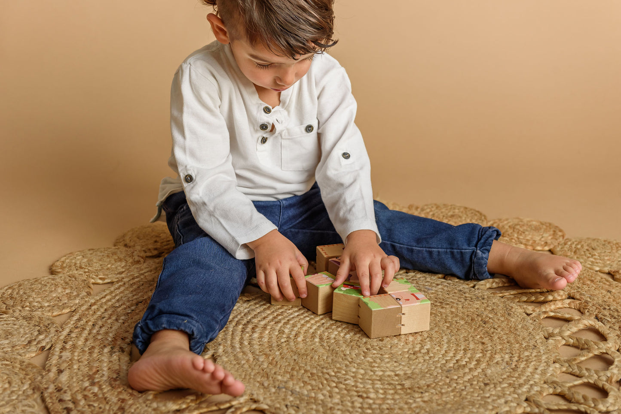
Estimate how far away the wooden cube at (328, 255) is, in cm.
114.9
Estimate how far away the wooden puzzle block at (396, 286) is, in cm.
99.7
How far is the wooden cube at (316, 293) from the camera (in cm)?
102.1
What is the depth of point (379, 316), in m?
0.93
